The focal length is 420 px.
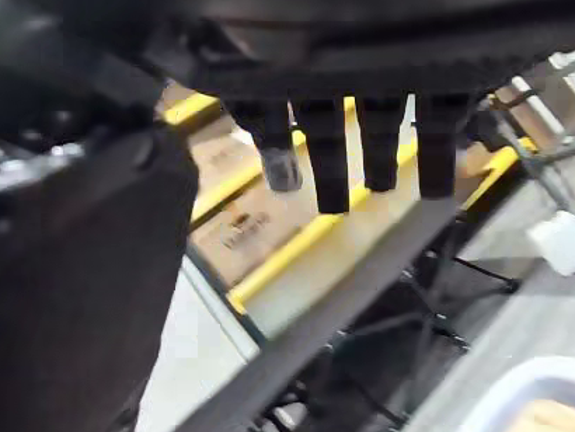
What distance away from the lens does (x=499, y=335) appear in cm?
137.5

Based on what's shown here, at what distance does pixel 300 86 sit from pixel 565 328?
1411 mm

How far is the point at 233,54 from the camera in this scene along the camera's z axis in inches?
2.15

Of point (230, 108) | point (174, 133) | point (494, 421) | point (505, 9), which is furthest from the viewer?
point (494, 421)

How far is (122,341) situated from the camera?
0.078 metres

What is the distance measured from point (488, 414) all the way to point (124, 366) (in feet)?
0.918

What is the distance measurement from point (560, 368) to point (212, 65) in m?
0.298

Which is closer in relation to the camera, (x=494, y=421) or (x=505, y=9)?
(x=505, y=9)

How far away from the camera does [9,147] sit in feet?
0.167

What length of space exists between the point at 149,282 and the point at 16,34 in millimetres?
43

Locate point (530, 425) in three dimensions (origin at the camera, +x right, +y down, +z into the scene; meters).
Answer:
(0.147, 0.126, 0.251)

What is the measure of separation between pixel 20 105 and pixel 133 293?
3.4 centimetres

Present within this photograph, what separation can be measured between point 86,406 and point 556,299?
5.069ft

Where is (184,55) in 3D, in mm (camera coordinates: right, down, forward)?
(-14, -21, 56)

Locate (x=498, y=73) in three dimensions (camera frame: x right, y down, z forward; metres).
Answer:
(0.029, -0.019, 0.054)

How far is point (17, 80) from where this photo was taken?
0.167 feet

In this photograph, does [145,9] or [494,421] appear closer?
[145,9]

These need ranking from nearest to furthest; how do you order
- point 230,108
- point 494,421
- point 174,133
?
point 174,133 → point 230,108 → point 494,421

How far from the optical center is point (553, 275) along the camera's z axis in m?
1.426

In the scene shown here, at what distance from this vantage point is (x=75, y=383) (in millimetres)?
71

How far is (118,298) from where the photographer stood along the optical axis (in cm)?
7.0

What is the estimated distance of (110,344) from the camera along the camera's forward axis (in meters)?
0.075
